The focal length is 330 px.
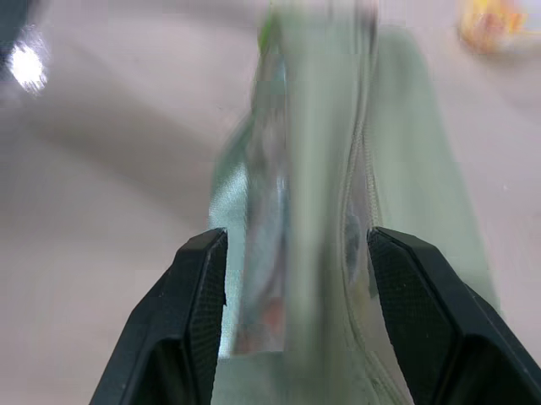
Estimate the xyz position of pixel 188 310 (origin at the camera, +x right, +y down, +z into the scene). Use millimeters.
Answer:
(-15, 21, 64)

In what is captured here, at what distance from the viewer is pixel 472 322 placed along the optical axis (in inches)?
2.40

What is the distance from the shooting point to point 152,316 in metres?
0.063

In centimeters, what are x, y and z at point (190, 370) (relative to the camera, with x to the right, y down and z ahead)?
(-1.5, 3.2, 6.3)

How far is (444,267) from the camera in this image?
0.238ft

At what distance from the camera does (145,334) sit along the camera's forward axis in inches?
2.38

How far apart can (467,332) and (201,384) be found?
0.170ft

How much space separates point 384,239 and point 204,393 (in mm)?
60

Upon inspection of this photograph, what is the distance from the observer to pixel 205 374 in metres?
0.070

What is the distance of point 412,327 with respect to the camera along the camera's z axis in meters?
0.074

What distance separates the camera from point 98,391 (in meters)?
0.054

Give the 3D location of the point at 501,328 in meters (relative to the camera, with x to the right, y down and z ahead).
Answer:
(0.043, 0.023, 0.061)

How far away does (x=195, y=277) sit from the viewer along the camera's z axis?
0.071 m

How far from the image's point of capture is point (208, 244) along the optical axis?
0.270 ft

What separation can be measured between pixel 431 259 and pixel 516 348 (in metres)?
0.022
